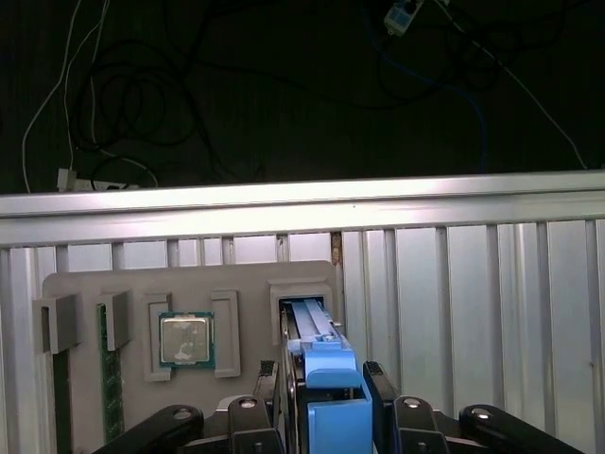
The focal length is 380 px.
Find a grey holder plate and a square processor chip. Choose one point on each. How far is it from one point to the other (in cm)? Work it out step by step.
Grey holder plate: pixel (250, 285), depth ≈ 26.6 cm
Square processor chip: pixel (186, 339), depth ≈ 25.2 cm
Difference across the image ≈ 5.4 cm
Depth difference = 26.6 - 25.2 = 1.4 cm
Total distance = √(difference across the image² + depth difference²) = √(5.4² + 1.4²) = 5.6 cm
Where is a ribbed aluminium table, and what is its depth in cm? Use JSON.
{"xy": [473, 303], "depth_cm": 28.3}
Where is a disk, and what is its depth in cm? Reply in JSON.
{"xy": [317, 326], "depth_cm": 17.1}
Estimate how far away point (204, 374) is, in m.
0.263
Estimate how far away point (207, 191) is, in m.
0.272
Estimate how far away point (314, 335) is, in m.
0.161
